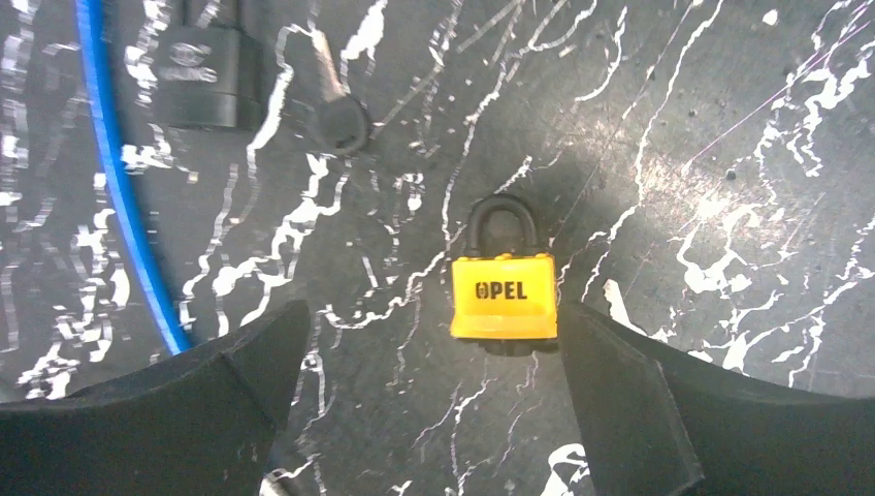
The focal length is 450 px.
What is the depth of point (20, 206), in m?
0.22
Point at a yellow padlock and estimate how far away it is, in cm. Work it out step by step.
Location: (503, 284)
Edge pixels: (504, 194), (504, 339)
Size in the image = 339 - 194 = 145 px
Actual size ≈ 5.1 cm
Depth = focal length · actual size / size in the image = 450 · 5.1 / 145 = 15.8 cm
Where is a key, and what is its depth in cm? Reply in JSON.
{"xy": [342, 123], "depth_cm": 17.2}
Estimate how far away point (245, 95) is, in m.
0.18
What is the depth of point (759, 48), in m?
0.13
